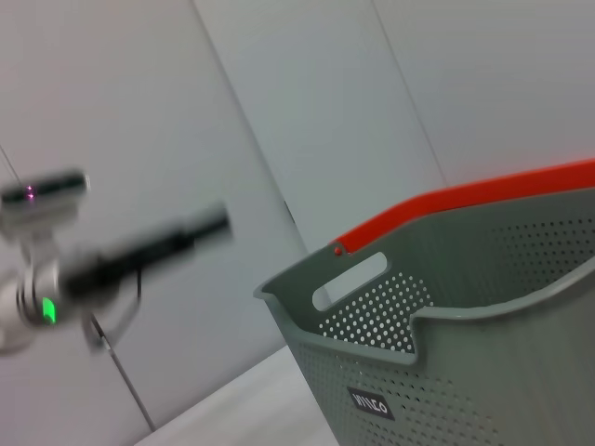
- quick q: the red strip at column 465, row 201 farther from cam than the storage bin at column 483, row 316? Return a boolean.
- true
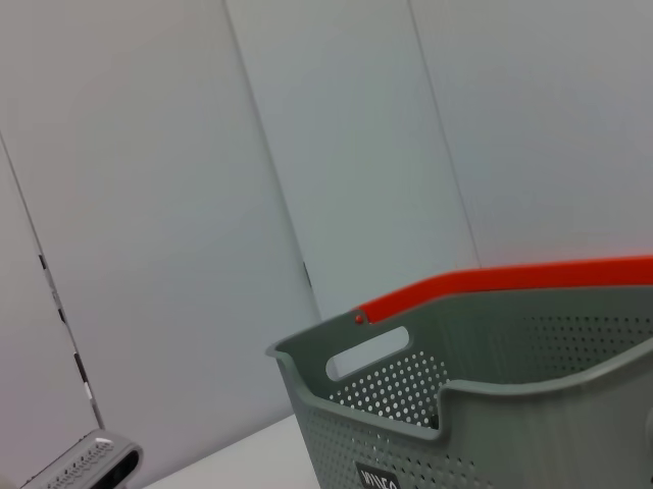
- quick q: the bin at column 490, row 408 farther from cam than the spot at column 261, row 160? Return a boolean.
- false
